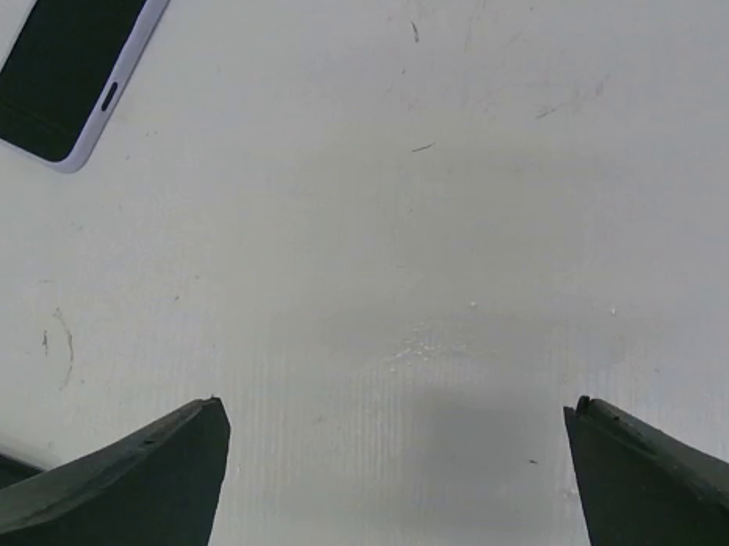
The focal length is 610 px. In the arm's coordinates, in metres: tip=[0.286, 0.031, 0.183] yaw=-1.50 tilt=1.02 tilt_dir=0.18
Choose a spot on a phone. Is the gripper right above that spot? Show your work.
Phone: pixel (96, 13)
Spot straight below the gripper: (457, 414)
Error right in the picture ≈ -0.214 m
Error up in the picture ≈ 0.239 m
Picture right, in the arm's axes = (cos(yaw), sin(yaw)) = (cos(-1.50), sin(-1.50)) = (0.071, -0.997)
Picture up, in the arm's axes = (-sin(yaw), cos(yaw)) = (0.997, 0.071)
Move = error right × picture right + error up × picture up = -0.214 × (0.071, -0.997) + 0.239 × (0.997, 0.071) = (0.223, 0.230) m
Goal = tip + move = (0.286, 0.031) + (0.223, 0.230) = (0.509, 0.261) m
Length of the move = √(0.223² + 0.230²) = 0.320 m
Lined up (within 0.02 m)? 0.320 ≥ 0.02, so no
